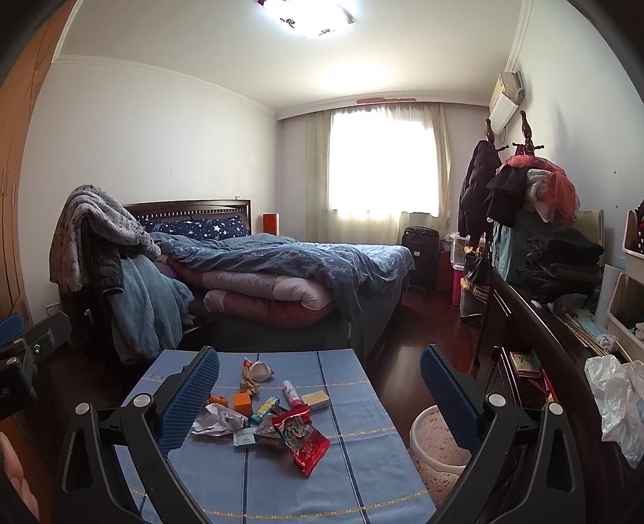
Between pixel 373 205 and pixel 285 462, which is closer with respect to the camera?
pixel 285 462

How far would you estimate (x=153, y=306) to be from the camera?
0.74 m

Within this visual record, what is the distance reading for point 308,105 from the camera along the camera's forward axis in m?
3.11

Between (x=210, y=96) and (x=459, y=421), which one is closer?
(x=459, y=421)

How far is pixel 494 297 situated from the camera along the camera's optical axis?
1100mm

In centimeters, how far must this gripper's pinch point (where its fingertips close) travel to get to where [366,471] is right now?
33.2

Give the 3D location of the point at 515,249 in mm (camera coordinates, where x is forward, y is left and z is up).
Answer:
(837, -885, 123)

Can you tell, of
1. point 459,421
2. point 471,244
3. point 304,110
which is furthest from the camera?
point 304,110

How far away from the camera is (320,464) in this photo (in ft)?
1.04

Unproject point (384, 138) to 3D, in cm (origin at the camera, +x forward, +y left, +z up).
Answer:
(286.5, -90.3, 187.6)

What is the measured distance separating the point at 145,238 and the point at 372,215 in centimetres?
289.7

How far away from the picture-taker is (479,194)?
1.29 metres

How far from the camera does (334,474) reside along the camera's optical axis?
298 millimetres

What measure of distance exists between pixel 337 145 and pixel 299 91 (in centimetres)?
98.5

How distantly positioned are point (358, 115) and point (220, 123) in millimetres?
1889

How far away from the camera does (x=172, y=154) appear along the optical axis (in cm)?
201.8

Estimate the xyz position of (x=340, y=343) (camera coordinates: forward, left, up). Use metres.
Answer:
(0.802, -0.075, -0.220)

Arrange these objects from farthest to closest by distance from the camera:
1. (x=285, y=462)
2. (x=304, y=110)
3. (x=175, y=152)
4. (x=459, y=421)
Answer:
(x=304, y=110), (x=175, y=152), (x=285, y=462), (x=459, y=421)

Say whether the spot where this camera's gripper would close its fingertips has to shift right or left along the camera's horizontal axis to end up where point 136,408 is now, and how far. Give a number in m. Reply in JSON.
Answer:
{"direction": "left", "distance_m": 0.060}

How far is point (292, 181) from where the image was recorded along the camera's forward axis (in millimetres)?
3600

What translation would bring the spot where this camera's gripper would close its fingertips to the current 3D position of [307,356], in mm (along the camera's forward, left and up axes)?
(529, 30, -183)

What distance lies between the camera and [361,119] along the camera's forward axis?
2.92m

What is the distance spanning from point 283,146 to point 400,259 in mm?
2896

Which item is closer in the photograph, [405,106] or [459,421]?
[459,421]

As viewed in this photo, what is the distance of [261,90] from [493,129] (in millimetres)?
3020

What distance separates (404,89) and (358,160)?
124.6cm

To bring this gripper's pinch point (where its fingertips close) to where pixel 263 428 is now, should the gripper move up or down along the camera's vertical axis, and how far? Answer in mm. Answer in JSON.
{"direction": "down", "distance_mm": 220}
